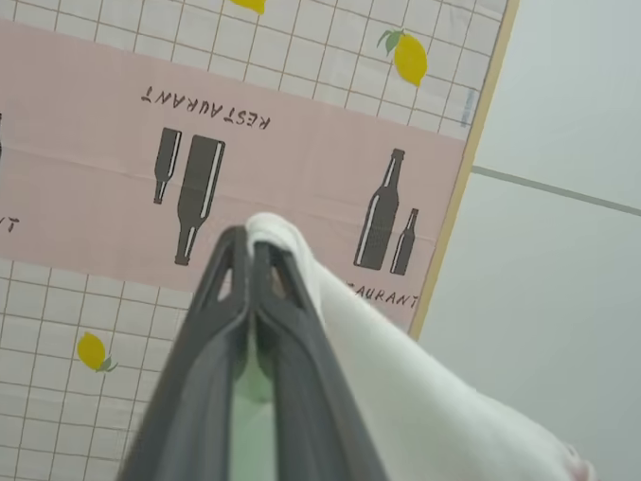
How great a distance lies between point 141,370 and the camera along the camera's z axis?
65.2cm

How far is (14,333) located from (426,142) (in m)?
0.654

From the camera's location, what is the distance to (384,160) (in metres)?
0.703

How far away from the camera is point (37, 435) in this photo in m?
0.622

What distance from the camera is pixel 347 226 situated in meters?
0.709

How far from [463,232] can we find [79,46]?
785 mm

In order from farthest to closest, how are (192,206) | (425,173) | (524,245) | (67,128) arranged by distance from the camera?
(524,245) → (425,173) → (192,206) → (67,128)

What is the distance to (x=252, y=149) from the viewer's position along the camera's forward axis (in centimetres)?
62.9

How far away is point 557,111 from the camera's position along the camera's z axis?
103.6 centimetres

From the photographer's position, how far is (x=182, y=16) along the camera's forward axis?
55.2cm

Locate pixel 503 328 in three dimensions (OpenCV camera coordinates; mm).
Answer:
(383, 184, 1082)

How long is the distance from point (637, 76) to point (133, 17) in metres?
1.066

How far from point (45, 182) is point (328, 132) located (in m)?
0.392

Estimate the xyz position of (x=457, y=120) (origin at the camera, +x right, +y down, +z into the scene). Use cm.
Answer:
(20.3, -18.2, 72.9)

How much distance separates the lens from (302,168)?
2.171 feet

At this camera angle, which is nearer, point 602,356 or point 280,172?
point 280,172

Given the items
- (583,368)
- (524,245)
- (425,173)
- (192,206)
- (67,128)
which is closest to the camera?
(67,128)

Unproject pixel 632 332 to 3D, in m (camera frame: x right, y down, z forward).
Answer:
(0.715, 0.210, 1.210)

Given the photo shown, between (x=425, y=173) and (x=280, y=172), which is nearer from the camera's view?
(x=280, y=172)

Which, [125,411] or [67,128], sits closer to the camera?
[67,128]

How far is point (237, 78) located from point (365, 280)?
0.359 m

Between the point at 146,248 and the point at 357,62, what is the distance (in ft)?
1.294

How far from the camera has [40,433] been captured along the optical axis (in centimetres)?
62.3
